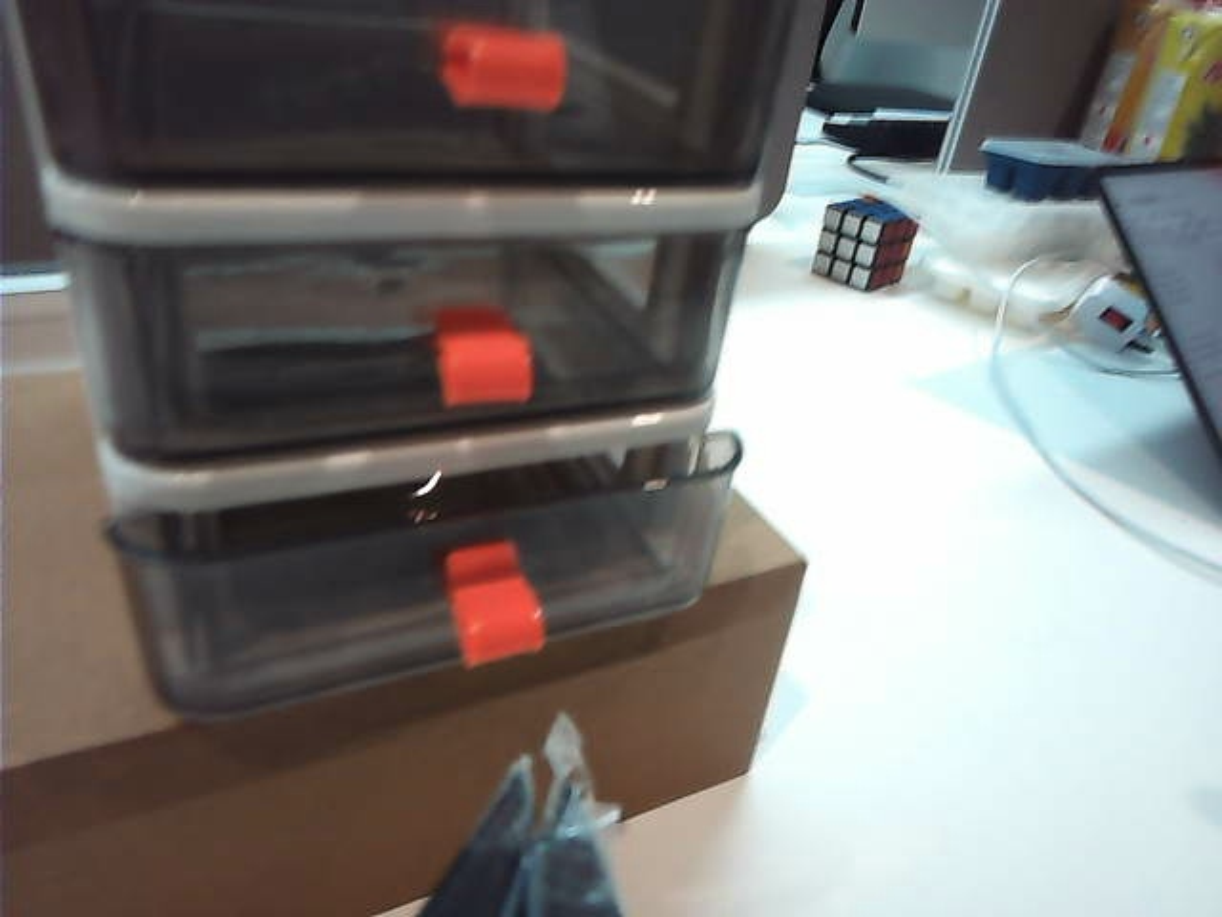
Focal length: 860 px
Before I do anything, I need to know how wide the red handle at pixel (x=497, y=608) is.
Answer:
1.8cm
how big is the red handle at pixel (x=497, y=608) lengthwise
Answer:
2.6cm
